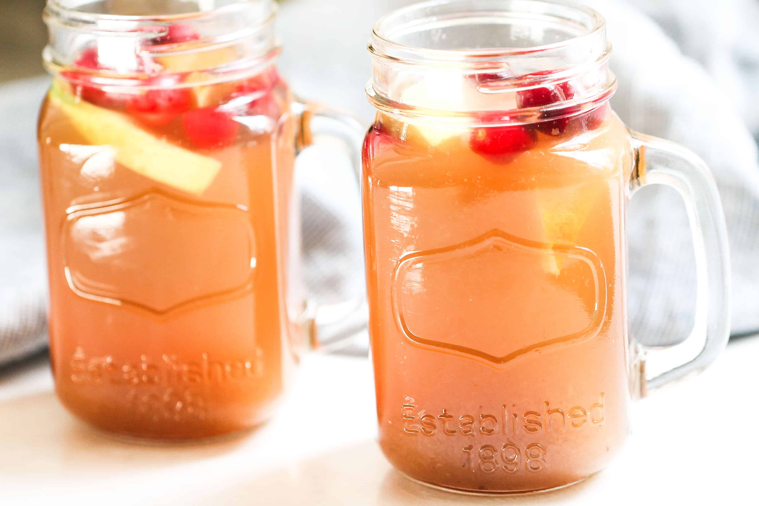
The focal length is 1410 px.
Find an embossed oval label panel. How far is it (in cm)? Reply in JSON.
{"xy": [499, 296], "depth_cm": 38.5}
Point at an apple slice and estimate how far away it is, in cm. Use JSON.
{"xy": [136, 143], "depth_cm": 42.1}
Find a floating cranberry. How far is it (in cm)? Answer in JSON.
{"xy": [501, 140], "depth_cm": 37.7}
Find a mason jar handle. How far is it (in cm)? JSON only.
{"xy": [707, 262], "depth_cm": 41.6}
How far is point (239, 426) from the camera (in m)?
0.451
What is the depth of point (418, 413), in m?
0.402
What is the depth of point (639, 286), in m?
0.510
